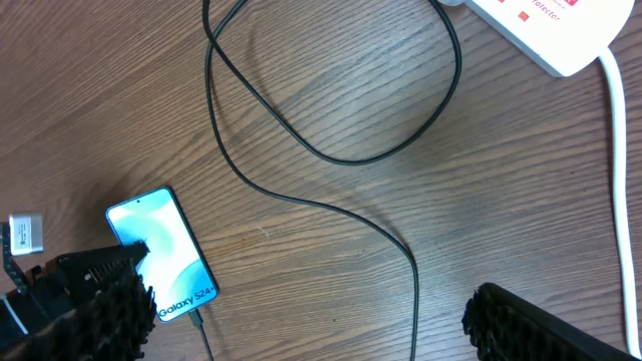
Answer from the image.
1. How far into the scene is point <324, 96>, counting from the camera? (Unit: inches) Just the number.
12.8
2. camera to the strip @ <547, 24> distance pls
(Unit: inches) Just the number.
9.4
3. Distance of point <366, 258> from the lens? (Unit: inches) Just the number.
14.1
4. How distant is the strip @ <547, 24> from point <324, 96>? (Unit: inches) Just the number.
7.4
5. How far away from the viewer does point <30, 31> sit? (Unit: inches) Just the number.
15.8
